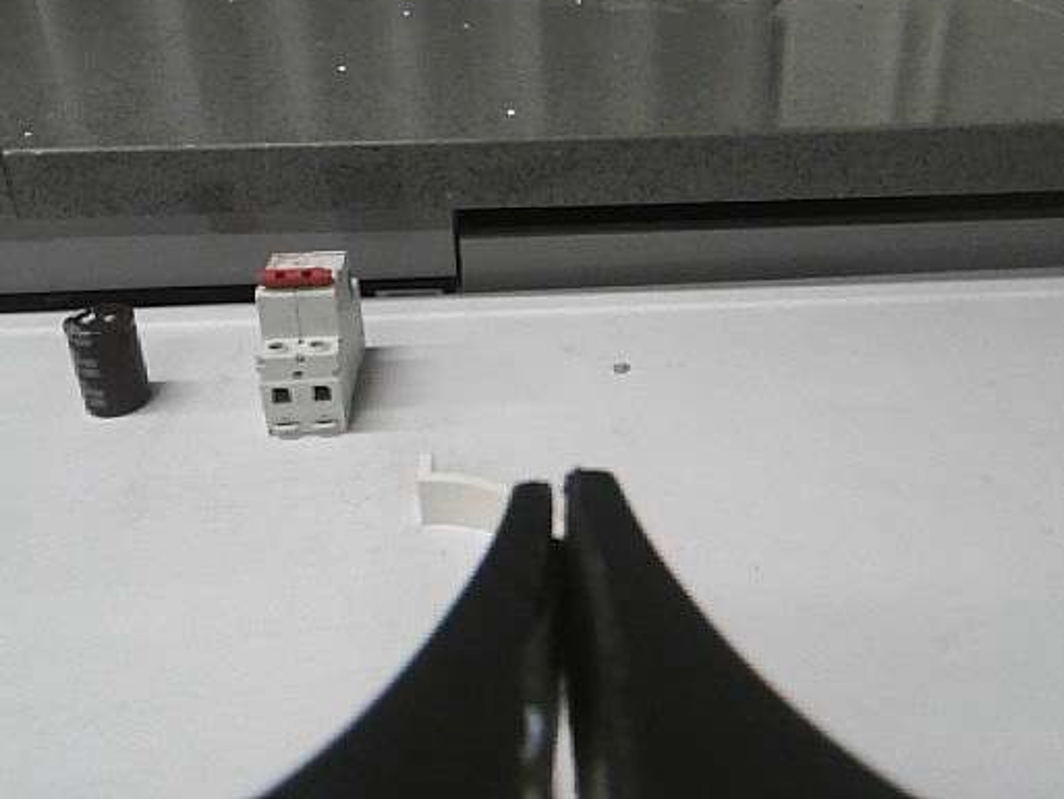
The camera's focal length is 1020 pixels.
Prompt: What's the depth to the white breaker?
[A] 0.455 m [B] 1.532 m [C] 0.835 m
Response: A

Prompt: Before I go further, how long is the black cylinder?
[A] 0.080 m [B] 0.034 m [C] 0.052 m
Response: C

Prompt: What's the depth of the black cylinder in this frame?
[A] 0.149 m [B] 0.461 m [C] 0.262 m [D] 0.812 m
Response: B

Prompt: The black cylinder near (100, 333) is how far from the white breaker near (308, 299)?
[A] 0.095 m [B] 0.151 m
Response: A

